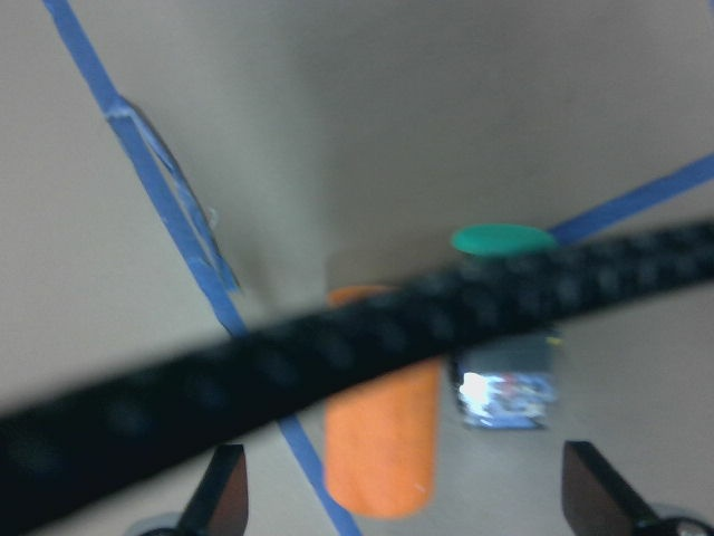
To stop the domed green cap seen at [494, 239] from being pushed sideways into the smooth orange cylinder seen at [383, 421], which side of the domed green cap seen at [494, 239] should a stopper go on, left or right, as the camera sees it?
left
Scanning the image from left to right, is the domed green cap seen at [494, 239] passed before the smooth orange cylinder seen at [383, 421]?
no
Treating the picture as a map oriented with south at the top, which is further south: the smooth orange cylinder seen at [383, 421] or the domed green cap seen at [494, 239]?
the domed green cap
